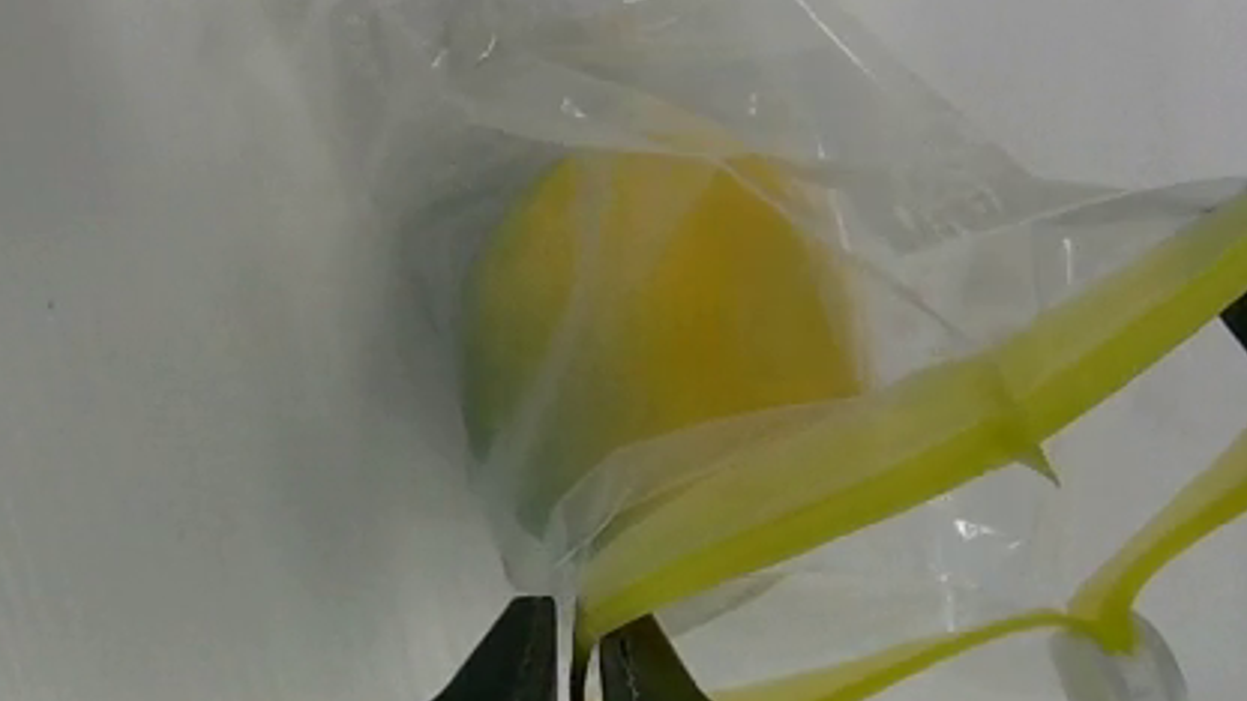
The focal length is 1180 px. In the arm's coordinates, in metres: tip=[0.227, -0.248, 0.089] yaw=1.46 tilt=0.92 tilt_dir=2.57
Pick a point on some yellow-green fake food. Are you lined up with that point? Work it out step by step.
Yellow-green fake food: at (666, 349)
Where the gripper would land if lowered vertically: (375, 558)
Error right in the picture ≈ 0.041 m
Error up in the picture ≈ 0.037 m
Picture right, in the arm's axes = (cos(yaw), sin(yaw)) = (cos(1.46), sin(1.46)) = (0.111, 0.994)
Picture up, in the arm's axes = (-sin(yaw), cos(yaw)) = (-0.994, 0.111)
Move = error right × picture right + error up × picture up = 0.041 × (0.111, 0.994) + 0.037 × (-0.994, 0.111) = (-0.032, 0.045) m
Target = tip + move = (0.227, -0.248) + (-0.032, 0.045) = (0.195, -0.203) m
Distance to move = √((-0.032)² + 0.045²) = 0.055 m
Lined up (within 0.02 m)? 0.055 ≥ 0.02, so no
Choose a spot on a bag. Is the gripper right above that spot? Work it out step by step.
Bag: at (762, 334)
Where the gripper would land if lowered vertically: (375, 558)
Error right in the picture ≈ 0.058 m
Error up in the picture ≈ 0.040 m
Picture right, in the arm's axes = (cos(yaw), sin(yaw)) = (cos(1.46), sin(1.46)) = (0.111, 0.994)
Picture up, in the arm's axes = (-sin(yaw), cos(yaw)) = (-0.994, 0.111)
Move = error right × picture right + error up × picture up = 0.058 × (0.111, 0.994) + 0.040 × (-0.994, 0.111) = (-0.033, 0.062) m
Target = tip + move = (0.227, -0.248) + (-0.033, 0.062) = (0.194, -0.186) m
Distance to move = √((-0.033)² + 0.062²) = 0.070 m
Lined up (within 0.02 m)? 0.070 ≥ 0.02, so no
